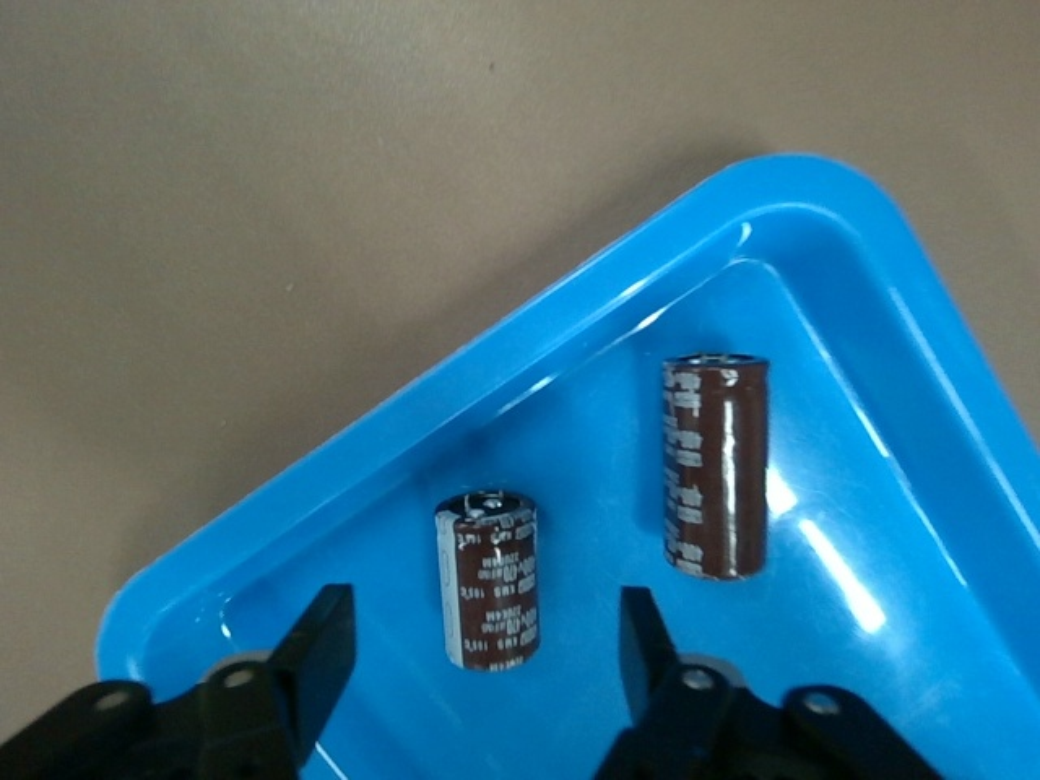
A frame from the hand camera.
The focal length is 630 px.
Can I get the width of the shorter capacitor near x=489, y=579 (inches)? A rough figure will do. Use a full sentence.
The shorter capacitor near x=489, y=579 is roughly 1 in across.
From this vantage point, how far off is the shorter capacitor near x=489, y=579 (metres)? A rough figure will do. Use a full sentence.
In this image, the depth of the shorter capacitor near x=489, y=579 is roughly 0.18 m.
